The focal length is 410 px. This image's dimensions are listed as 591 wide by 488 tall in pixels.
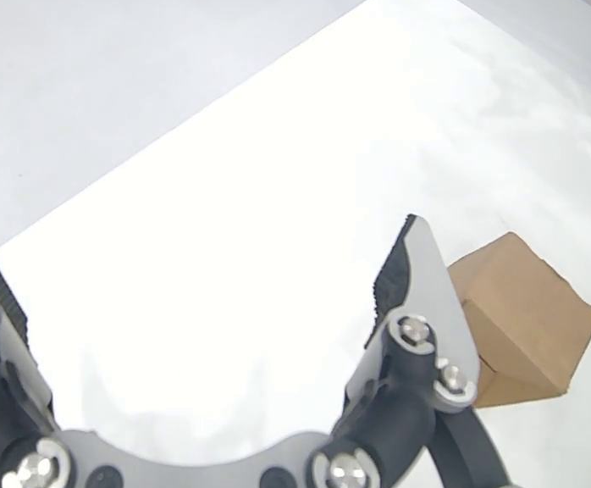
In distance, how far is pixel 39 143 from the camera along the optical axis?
0.935m

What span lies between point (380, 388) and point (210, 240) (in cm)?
25.9

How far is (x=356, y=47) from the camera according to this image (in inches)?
20.24

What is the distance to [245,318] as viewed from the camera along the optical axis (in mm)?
310

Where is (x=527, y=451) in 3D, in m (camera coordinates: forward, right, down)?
(0.354, 0.172, 0.155)

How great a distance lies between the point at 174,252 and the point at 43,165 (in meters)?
0.835

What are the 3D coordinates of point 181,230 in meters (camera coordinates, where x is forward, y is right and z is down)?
(0.320, -0.091, -0.010)

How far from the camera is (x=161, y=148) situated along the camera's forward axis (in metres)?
0.348

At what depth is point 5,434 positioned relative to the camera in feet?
0.197

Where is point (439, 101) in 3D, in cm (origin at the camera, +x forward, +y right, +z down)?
(51.7, 17.1, -17.1)

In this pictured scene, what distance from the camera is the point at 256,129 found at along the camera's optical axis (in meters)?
0.399

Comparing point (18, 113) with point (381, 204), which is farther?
point (18, 113)

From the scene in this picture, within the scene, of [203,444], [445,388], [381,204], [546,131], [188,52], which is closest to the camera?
[445,388]

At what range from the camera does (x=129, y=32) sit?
1224 millimetres

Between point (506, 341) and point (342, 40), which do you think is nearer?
point (506, 341)

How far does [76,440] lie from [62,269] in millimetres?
248

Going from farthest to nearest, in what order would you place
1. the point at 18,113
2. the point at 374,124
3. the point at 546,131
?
1. the point at 18,113
2. the point at 546,131
3. the point at 374,124

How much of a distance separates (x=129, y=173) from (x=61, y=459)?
303 mm

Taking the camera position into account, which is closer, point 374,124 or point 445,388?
point 445,388

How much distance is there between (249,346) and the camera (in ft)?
0.993

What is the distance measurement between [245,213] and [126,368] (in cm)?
15.7

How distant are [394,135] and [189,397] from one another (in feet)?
1.122

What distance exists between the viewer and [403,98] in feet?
1.634
